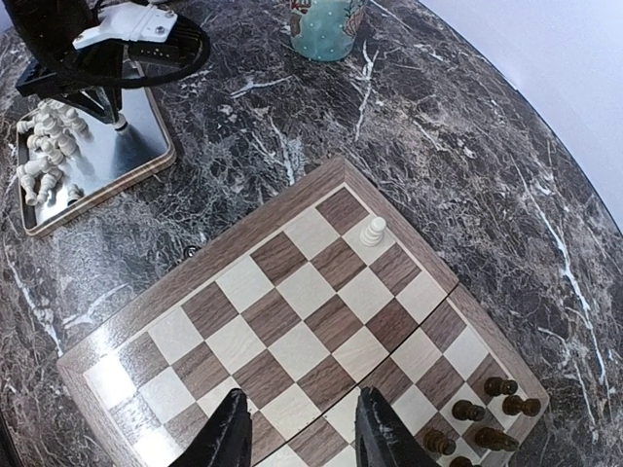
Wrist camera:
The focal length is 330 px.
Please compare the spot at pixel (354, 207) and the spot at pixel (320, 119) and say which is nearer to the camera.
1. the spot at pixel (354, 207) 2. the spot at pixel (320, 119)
1.
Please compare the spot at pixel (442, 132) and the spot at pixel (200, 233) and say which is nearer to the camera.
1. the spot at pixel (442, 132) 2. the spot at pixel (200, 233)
2.
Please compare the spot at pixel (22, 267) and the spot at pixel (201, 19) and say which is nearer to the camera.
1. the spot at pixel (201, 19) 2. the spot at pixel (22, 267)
2.
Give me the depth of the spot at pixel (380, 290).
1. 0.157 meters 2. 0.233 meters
2.
